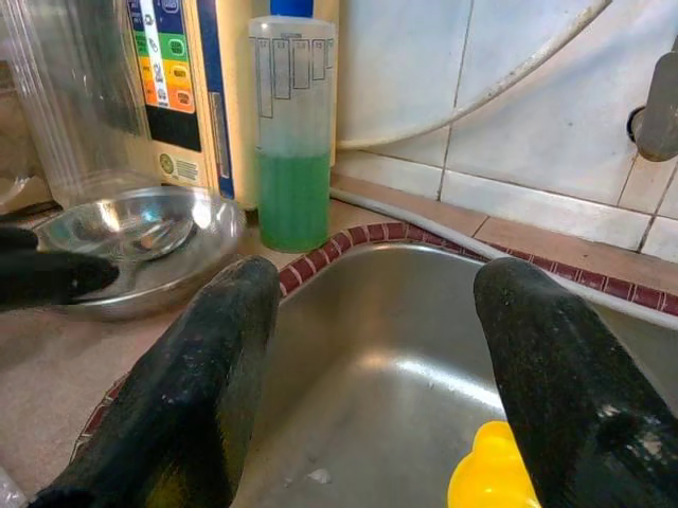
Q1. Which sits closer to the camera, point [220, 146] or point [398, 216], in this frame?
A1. Looks like point [220, 146].

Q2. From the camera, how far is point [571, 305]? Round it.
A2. The camera is 0.07 m from point [571, 305].

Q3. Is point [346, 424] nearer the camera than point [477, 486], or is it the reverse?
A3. Point [477, 486] is in front.

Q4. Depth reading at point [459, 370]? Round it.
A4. 0.42 m from the camera.

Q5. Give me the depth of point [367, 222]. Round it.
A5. It's about 0.42 m away.

